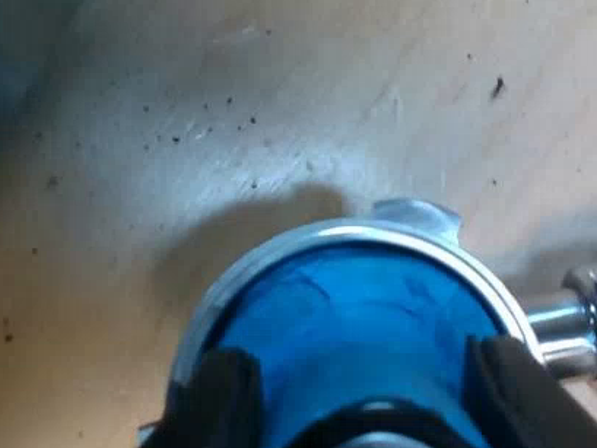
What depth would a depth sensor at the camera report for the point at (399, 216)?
13.7 cm
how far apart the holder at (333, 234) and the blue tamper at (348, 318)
1.9 cm
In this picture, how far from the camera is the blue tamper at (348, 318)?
11.1 cm
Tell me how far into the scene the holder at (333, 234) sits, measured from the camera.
12.7 cm
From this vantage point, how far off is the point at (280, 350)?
11.0 cm
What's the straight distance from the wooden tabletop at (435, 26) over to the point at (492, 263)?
4.5 cm
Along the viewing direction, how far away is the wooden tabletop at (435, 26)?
15.7 cm
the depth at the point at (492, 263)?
16.4 cm
